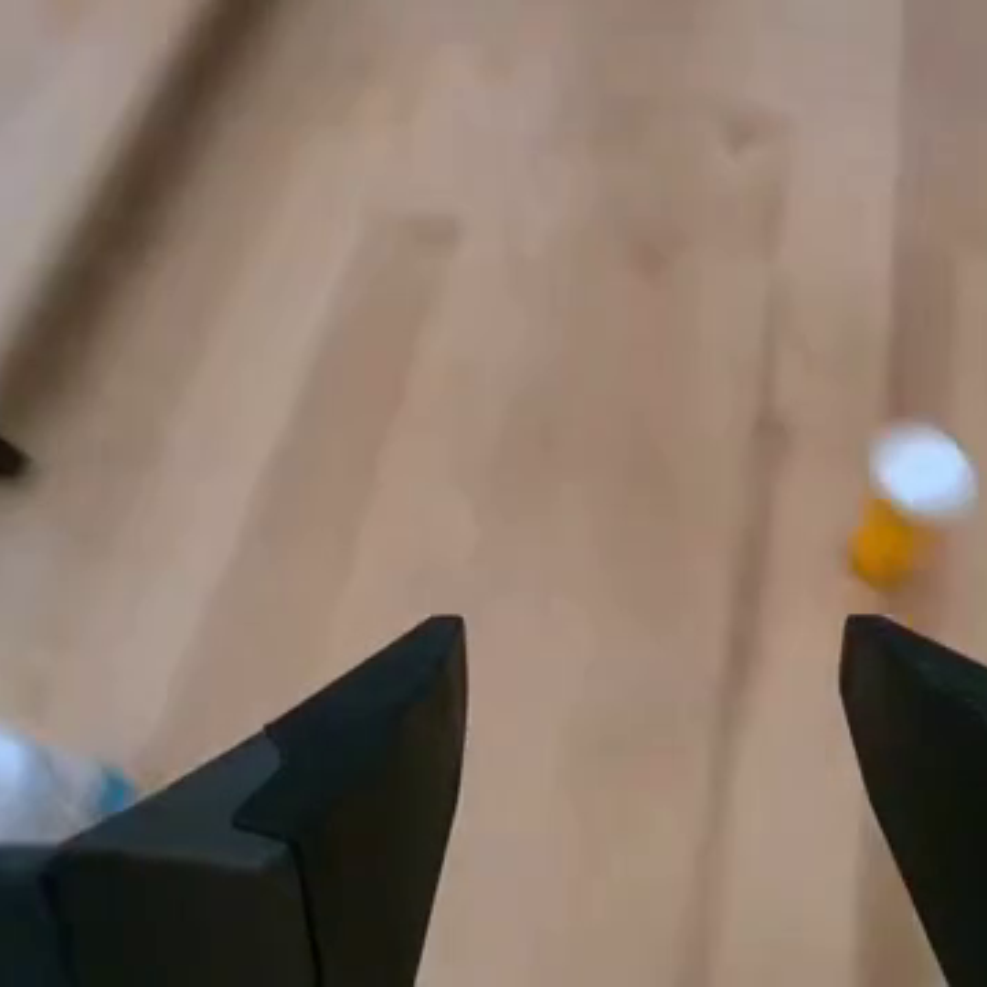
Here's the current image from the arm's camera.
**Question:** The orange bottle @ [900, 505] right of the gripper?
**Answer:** yes

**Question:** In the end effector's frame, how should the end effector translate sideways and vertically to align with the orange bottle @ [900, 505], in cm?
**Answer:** 8.5 cm to the right, 3.2 cm down

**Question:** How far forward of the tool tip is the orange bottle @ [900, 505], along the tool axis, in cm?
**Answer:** 14.4 cm

